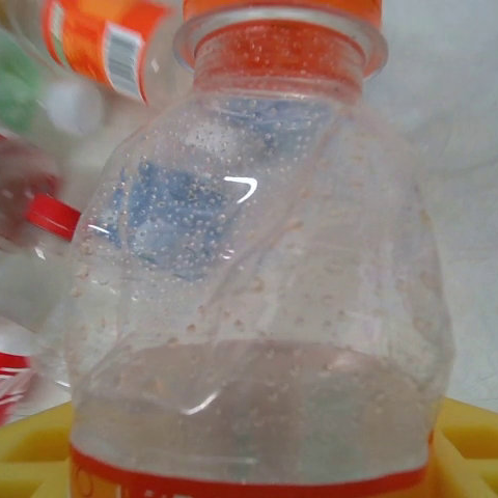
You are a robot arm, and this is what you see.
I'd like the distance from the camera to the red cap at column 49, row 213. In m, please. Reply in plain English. The red cap at column 49, row 213 has a depth from the camera of 0.223m.
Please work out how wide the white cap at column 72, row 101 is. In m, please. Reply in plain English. To fit around the white cap at column 72, row 101, the fingers should spread 0.033m.
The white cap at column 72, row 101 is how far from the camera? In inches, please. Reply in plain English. From where the picture was taken, the white cap at column 72, row 101 is about 9.2in away.
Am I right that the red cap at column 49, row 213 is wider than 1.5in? No
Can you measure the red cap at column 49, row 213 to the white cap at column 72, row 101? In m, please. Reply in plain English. A straight line from the red cap at column 49, row 213 to the white cap at column 72, row 101 would be 0.067m long.
